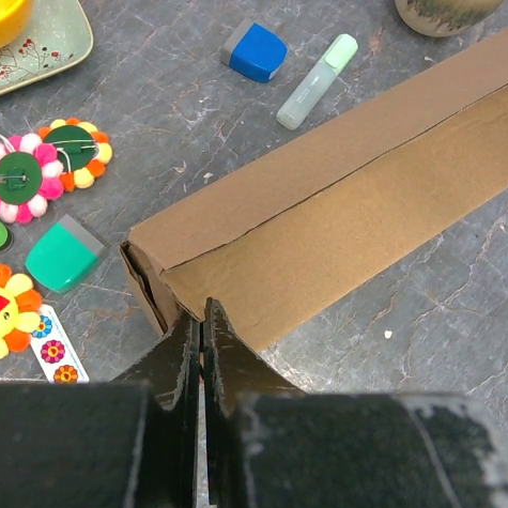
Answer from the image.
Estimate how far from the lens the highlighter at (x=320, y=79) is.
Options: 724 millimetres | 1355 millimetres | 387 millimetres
387 millimetres

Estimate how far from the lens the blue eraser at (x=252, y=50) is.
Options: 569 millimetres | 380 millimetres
380 millimetres

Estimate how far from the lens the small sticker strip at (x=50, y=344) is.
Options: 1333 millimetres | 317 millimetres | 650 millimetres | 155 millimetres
317 millimetres

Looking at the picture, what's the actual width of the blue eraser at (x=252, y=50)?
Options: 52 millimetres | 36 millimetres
52 millimetres

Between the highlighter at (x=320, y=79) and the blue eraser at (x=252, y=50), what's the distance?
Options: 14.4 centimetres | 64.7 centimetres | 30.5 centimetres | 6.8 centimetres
6.8 centimetres

